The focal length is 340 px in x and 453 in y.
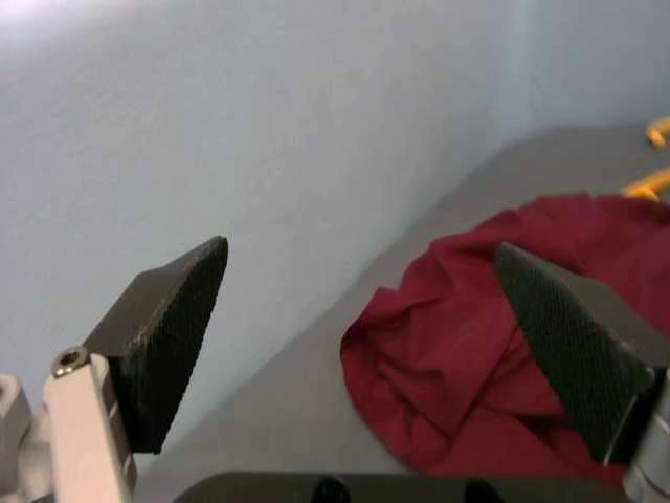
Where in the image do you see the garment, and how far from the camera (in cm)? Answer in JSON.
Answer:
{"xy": [492, 346], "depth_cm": 26.2}

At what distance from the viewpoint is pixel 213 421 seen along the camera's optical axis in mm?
382

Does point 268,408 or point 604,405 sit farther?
point 268,408

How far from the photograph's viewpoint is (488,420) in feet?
0.834

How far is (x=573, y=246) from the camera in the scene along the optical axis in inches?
11.11

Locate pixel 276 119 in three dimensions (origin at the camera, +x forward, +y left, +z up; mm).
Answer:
(406, 66, 120)

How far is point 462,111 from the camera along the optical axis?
0.599 meters

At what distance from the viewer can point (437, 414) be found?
26.9 centimetres

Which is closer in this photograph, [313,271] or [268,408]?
[268,408]

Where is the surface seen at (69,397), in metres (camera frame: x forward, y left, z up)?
(0.066, 0.052, -0.021)

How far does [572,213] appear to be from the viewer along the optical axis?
0.309 meters

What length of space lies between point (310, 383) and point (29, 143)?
30.2 centimetres

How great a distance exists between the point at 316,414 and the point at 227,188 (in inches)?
8.25

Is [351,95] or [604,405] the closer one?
[604,405]

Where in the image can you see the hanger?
[645,188]

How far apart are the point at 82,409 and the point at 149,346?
1.6 centimetres

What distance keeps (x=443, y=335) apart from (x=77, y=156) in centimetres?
35.3

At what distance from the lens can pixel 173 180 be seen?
35.1cm

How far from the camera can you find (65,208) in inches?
11.93
